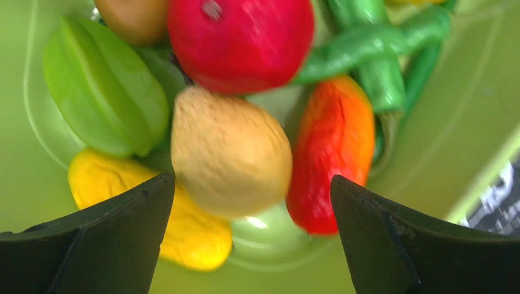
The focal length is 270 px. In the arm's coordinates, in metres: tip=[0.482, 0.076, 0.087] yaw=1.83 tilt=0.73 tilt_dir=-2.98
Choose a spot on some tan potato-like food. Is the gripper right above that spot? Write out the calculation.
Tan potato-like food: pixel (230, 159)
Spot straight below the gripper: (250, 181)
Gap right in the picture ≈ -0.012 m
Gap up in the picture ≈ 0.014 m
Picture right, in the arm's axes = (cos(yaw), sin(yaw)) = (cos(1.83), sin(1.83)) = (-0.256, 0.967)
Picture up, in the arm's axes = (-sin(yaw), cos(yaw)) = (-0.967, -0.256)
Move = gap right * picture right + gap up * picture up = -0.012 * (-0.256, 0.967) + 0.014 * (-0.967, -0.256) = (-0.010, -0.015) m
Target = tip + move = (0.482, 0.076) + (-0.010, -0.015) = (0.472, 0.061) m
Length of the move = sqrt((-0.010)^2 + (-0.015)^2) = 0.018 m
Lined up (within 0.02 m)? 0.018 < 0.02, so yes
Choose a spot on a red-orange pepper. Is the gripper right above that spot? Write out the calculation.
Red-orange pepper: pixel (334, 147)
Spot straight below the gripper: (250, 181)
Gap right in the picture ≈ 0.052 m
Gap up in the picture ≈ 0.017 m
Picture right, in the arm's axes = (cos(yaw), sin(yaw)) = (cos(1.83), sin(1.83)) = (-0.256, 0.967)
Picture up, in the arm's axes = (-sin(yaw), cos(yaw)) = (-0.967, -0.256)
Move = gap right * picture right + gap up * picture up = 0.052 * (-0.256, 0.967) + 0.017 * (-0.967, -0.256) = (-0.030, 0.046) m
Target = tip + move = (0.482, 0.076) + (-0.030, 0.046) = (0.452, 0.122) m
Length of the move = sqrt((-0.030)^2 + 0.046^2) = 0.055 m
Lined up (within 0.02 m)? 0.055 >= 0.02, so no
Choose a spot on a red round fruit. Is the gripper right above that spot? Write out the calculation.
Red round fruit: pixel (239, 40)
Spot straight below the gripper: (250, 181)
Gap right in the picture ≈ -0.007 m
Gap up in the picture ≈ 0.070 m
Picture right, in the arm's axes = (cos(yaw), sin(yaw)) = (cos(1.83), sin(1.83)) = (-0.256, 0.967)
Picture up, in the arm's axes = (-sin(yaw), cos(yaw)) = (-0.967, -0.256)
Move = gap right * picture right + gap up * picture up = -0.007 * (-0.256, 0.967) + 0.070 * (-0.967, -0.256) = (-0.066, -0.025) m
Target = tip + move = (0.482, 0.076) + (-0.066, -0.025) = (0.416, 0.051) m
Length of the move = sqrt((-0.066)^2 + (-0.025)^2) = 0.071 m
Lined up (within 0.02 m)? 0.071 >= 0.02, so no
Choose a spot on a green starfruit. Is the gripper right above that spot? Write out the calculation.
Green starfruit: pixel (104, 95)
Spot straight below the gripper: (250, 181)
Gap right in the picture ≈ -0.081 m
Gap up in the picture ≈ 0.047 m
Picture right, in the arm's axes = (cos(yaw), sin(yaw)) = (cos(1.83), sin(1.83)) = (-0.256, 0.967)
Picture up, in the arm's axes = (-sin(yaw), cos(yaw)) = (-0.967, -0.256)
Move = gap right * picture right + gap up * picture up = -0.081 * (-0.256, 0.967) + 0.047 * (-0.967, -0.256) = (-0.025, -0.090) m
Target = tip + move = (0.482, 0.076) + (-0.025, -0.090) = (0.457, -0.014) m
Length of the move = sqrt((-0.025)^2 + (-0.090)^2) = 0.093 m
Lined up (within 0.02 m)? 0.093 >= 0.02, so no
